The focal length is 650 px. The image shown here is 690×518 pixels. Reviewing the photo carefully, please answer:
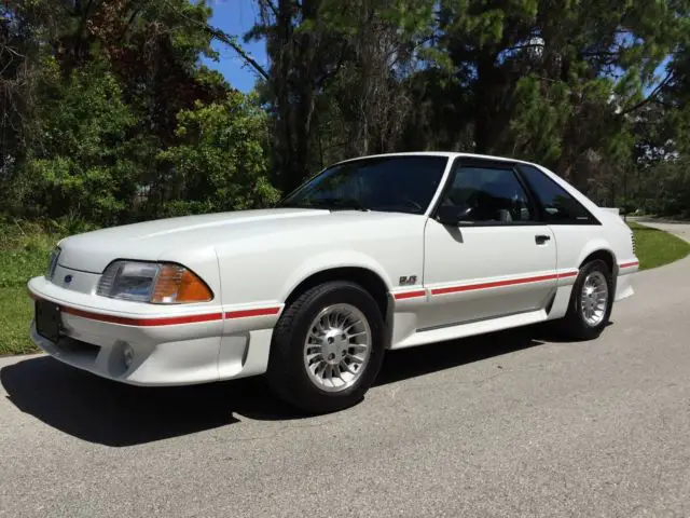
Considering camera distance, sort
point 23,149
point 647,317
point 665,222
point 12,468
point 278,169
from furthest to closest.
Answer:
point 665,222 → point 278,169 → point 23,149 → point 647,317 → point 12,468

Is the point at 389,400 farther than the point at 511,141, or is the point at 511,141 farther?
the point at 511,141

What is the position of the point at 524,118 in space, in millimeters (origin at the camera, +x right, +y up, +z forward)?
(4350, 3410, 15695)

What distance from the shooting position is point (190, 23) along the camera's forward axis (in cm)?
1689

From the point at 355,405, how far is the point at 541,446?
1.21 m

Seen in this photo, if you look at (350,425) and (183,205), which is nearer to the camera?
(350,425)

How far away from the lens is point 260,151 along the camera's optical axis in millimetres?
12664

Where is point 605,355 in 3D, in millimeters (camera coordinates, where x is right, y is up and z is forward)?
(2241, -831, 5574)

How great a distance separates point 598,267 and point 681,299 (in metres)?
3.36

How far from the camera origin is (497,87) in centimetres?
1698

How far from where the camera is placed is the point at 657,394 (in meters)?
4.48

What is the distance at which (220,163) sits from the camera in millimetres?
12500

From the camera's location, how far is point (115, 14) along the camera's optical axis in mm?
15875

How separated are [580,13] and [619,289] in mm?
11992

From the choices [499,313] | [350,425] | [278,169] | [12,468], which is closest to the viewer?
[12,468]

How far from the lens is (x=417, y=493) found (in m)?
2.98

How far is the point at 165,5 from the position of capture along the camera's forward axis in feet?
52.5

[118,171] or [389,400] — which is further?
[118,171]

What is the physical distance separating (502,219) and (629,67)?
46.1ft

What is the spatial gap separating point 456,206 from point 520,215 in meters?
0.97

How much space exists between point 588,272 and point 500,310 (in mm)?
1316

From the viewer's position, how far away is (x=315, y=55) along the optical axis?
13.9 meters

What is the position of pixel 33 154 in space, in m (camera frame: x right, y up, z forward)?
(-5.91, 1.98, 12.30)
